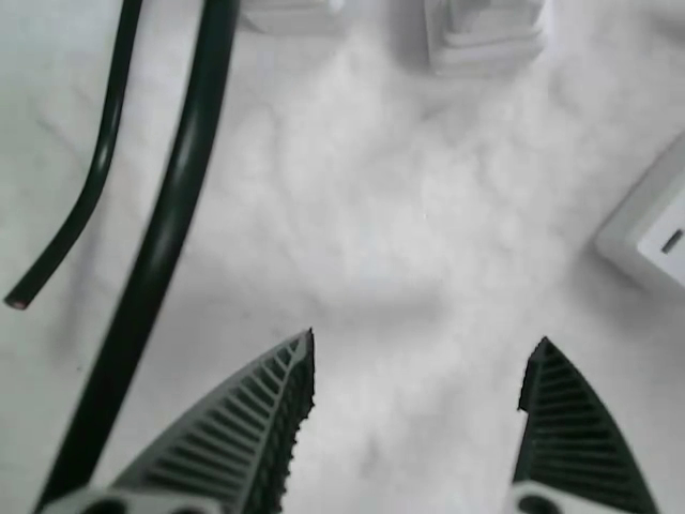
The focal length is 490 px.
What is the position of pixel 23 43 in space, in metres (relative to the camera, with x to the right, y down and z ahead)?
(-0.087, -0.059, 0.137)

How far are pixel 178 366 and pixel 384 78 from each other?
0.104 meters

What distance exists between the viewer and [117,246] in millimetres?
144

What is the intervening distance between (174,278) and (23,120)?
0.063 metres

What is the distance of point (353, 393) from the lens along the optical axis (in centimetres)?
14.7

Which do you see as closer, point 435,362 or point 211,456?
point 211,456

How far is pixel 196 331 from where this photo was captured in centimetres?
14.7

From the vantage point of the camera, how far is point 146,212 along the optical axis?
5.58 inches

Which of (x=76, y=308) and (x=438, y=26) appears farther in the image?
(x=76, y=308)

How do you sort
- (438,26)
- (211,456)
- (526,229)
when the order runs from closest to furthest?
(211,456), (438,26), (526,229)

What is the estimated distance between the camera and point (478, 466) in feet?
0.487

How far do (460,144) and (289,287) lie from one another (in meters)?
0.062

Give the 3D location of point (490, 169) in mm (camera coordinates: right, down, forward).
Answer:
(43, -22, 132)

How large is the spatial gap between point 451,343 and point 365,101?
7.3 cm

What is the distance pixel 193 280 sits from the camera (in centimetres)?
14.4

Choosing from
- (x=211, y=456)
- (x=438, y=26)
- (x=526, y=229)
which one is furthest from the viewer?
(x=526, y=229)

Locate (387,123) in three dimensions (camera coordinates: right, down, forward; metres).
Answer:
(0.015, -0.035, 0.132)

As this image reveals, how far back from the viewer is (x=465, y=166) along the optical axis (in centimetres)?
13.2

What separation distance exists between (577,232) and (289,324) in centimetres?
8.5

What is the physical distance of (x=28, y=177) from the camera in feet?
0.470

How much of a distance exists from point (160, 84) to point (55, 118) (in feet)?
0.108

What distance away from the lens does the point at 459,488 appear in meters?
0.150
